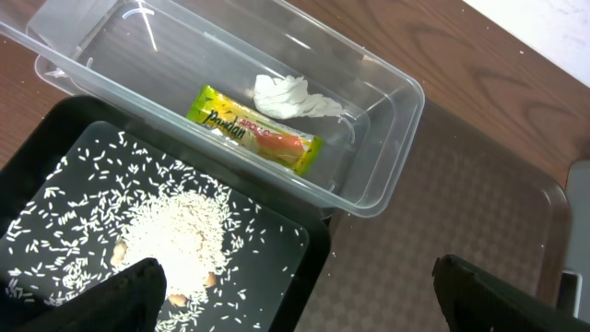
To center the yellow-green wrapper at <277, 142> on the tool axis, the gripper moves 2.0 cm left and 4.2 cm down.
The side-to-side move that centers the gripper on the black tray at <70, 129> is 20.9 cm left.
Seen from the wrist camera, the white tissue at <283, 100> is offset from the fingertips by 1.4 cm left.
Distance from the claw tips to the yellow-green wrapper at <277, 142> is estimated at 22.3 cm.
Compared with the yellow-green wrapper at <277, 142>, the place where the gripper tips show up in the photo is lower.
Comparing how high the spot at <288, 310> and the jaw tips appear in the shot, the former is lower.
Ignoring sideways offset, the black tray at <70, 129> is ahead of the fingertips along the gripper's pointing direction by 18.9 cm.
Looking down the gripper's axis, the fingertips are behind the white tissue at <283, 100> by 23.0 cm.
